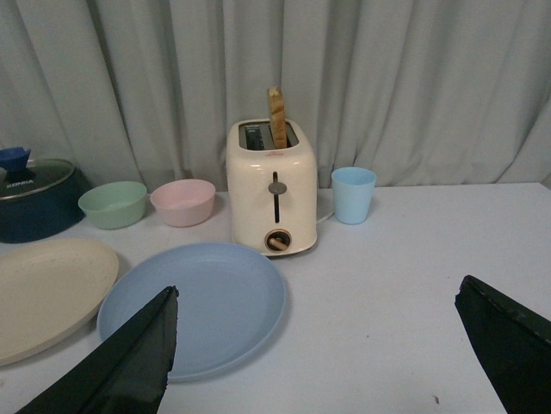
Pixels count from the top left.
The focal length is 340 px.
The blue plate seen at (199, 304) has a depth from the camera of 44.5 centimeters.
For pointing at the blue plate, the required shift in the wrist image is down.
The lateral move that lines the hand up with the blue plate is 10.8 centimeters to the left.
